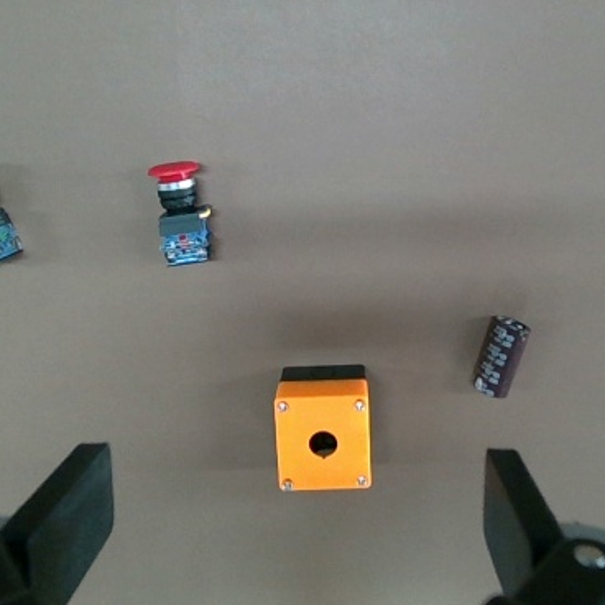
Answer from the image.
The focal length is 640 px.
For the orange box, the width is 2.8 inches.
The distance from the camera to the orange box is 19.1 inches.
